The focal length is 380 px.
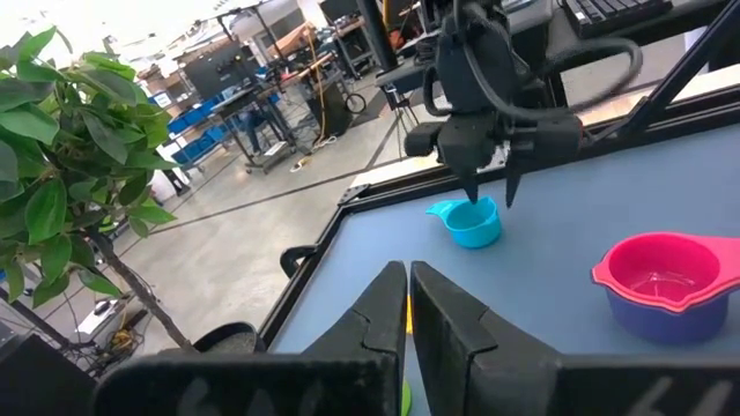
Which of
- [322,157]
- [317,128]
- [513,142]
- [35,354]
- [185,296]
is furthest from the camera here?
[317,128]

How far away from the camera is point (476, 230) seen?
1.579ft

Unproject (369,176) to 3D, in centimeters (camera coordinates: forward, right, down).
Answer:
(87.5, -0.9, -8.2)

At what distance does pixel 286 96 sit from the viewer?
5348mm

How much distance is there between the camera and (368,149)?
13.053ft

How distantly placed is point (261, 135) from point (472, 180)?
5.603 metres

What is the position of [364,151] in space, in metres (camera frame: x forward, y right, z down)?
(4.001, -0.090, -0.634)

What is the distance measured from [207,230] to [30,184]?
14.227ft

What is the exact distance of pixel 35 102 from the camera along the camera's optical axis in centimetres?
22.6

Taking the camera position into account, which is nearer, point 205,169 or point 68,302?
point 68,302

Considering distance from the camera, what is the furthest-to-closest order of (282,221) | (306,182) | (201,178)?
(201,178), (306,182), (282,221)

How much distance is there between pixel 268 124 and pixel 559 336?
5.263m

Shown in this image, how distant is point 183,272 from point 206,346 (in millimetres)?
3530

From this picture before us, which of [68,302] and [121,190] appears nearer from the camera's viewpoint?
[121,190]

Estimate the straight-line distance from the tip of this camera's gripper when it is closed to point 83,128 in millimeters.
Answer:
269

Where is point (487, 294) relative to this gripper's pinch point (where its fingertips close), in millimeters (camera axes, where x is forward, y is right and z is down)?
(323, 122, 77)

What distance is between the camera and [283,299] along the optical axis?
0.593 metres

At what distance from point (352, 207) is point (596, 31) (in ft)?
2.108

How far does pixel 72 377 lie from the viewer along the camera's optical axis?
6.816 ft

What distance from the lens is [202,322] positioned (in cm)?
259.0

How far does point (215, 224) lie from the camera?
429.8 centimetres

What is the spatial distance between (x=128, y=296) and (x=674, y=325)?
375.4 cm

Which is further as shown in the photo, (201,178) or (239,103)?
(201,178)

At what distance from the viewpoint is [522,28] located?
2.742 ft

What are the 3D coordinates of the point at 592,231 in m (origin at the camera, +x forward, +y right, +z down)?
(0.436, 0.257, 0.024)

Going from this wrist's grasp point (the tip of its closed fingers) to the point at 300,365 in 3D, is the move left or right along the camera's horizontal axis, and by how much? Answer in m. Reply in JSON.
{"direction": "left", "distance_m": 0.017}

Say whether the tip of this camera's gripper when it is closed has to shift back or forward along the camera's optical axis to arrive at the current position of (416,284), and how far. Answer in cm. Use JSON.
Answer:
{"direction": "back", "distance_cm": 2.0}
